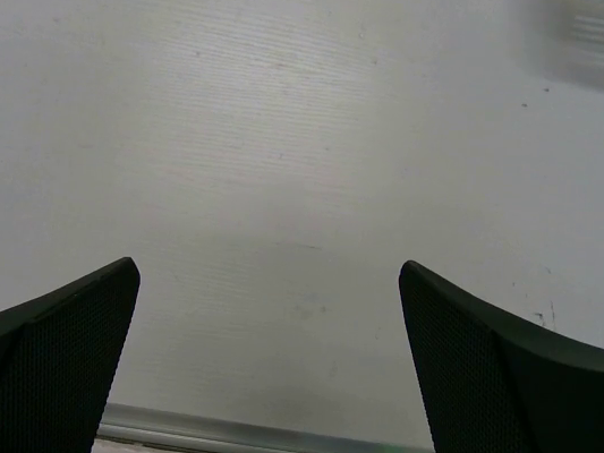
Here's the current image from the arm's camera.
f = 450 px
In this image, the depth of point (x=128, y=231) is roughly 358 mm.
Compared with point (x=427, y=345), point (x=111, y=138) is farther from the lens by 229 mm.
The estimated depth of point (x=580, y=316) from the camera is 380 mm.
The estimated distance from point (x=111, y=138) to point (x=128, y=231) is 76 mm.
